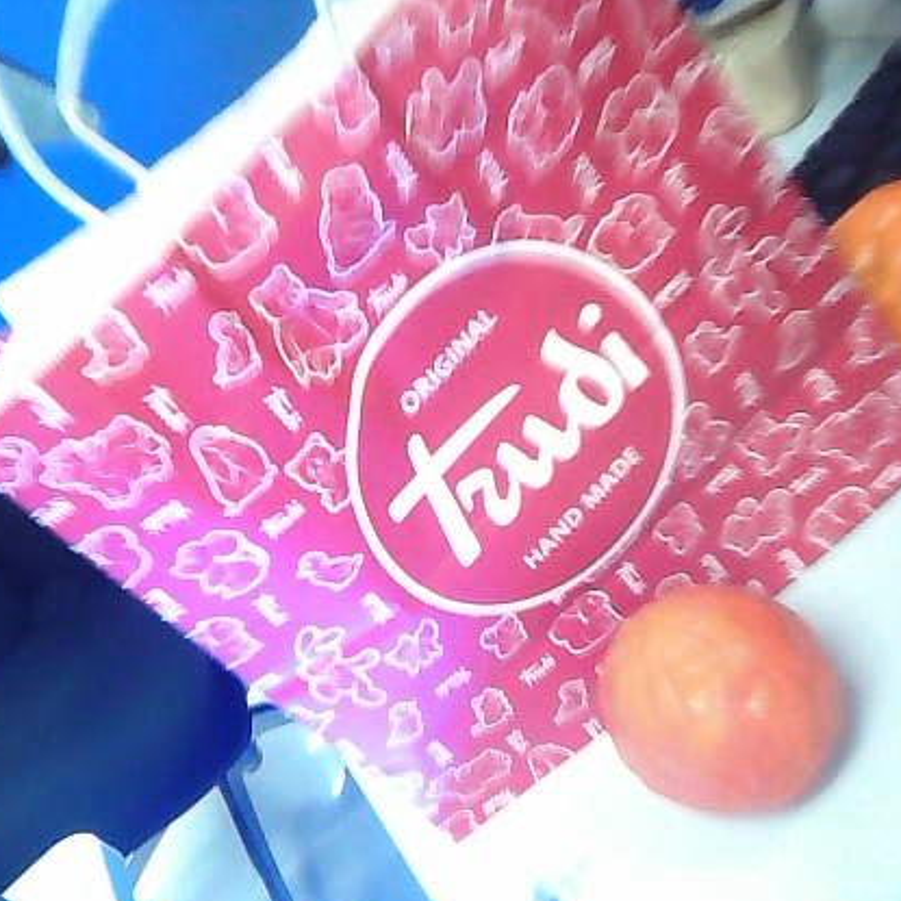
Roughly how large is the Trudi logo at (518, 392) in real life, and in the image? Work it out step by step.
Real size ~ 13.0 cm
Edges: (488, 613), (539, 243)
Size in the image = sqrt((539 - 488)**2 + (613 - 243)**2) = 373 px
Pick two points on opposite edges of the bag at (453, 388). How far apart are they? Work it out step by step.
Real size ~ 23.7 cm
Edges: (173, 623), (754, 137)
Size in the image = sqrt((754 - 173)**2 + (623 - 137)**2) = 757 px
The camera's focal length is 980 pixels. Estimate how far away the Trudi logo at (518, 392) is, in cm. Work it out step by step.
Distance = focal length * real size / size in the image = 980 * 13.0 / 373 = 34.2 cm
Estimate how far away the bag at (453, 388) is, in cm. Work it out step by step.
Distance = focal length * real size / size in the image = 980 * 23.7 / 757 = 30.7 cm
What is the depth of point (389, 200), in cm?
28.3
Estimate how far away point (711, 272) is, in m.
0.320
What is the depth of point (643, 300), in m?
0.318
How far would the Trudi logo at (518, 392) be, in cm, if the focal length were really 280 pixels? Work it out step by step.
Distance = focal length * real size / size in the image = 280 * 13.0 / 373 = 9.8 cm
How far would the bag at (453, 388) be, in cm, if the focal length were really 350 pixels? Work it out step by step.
Distance = focal length * real size / size in the image = 350 * 23.7 / 757 = 11.0 cm
